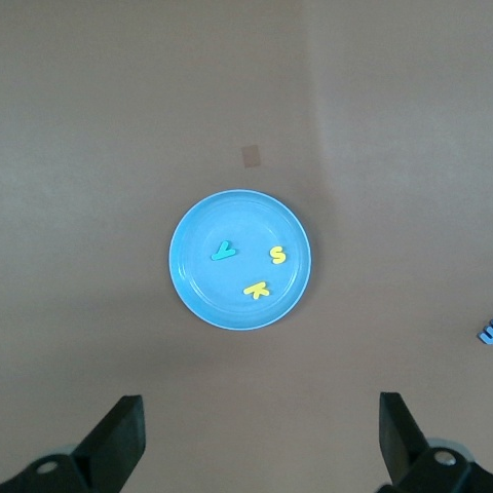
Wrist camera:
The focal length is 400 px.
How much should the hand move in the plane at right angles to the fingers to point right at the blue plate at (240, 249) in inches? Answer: Left by 2.3 inches and up by 1.1 inches.
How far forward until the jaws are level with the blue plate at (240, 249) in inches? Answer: ~16.3 inches.
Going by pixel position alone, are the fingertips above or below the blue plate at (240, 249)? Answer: Below.
